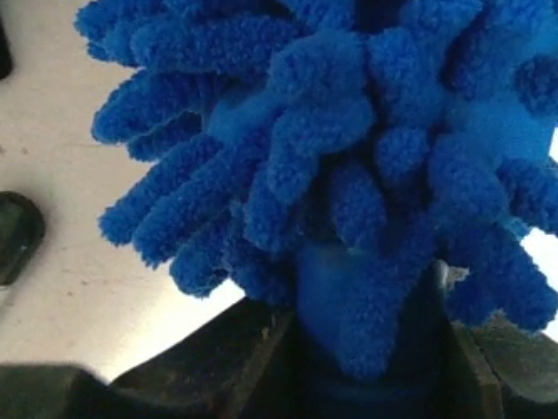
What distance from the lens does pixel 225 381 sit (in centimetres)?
7.6

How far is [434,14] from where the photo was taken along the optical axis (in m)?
0.080

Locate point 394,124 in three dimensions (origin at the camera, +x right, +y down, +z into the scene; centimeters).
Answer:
(1.6, -1.1, 8.7)

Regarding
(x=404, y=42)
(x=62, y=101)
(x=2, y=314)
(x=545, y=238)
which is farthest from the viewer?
(x=2, y=314)

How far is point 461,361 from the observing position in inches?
3.31

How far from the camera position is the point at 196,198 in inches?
3.88

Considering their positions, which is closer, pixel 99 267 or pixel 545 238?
pixel 545 238

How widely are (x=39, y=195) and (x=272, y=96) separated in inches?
7.84

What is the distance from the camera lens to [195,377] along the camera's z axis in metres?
0.077

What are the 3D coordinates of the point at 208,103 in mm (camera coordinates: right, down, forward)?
(-11, -17, 104)

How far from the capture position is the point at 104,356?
0.922 ft

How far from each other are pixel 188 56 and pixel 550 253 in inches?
7.29

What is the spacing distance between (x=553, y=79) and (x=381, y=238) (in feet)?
0.104

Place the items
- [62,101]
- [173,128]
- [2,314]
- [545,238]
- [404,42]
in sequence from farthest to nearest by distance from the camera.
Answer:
[2,314]
[62,101]
[545,238]
[173,128]
[404,42]

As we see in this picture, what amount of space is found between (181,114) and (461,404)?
0.065m

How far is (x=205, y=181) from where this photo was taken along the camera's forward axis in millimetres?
98

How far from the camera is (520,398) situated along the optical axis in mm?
59

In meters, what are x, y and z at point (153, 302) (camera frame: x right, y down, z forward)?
(-0.048, 0.036, 0.271)

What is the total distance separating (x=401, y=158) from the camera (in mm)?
86

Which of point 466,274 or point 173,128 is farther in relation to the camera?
point 173,128

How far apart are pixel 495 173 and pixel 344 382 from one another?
38 millimetres
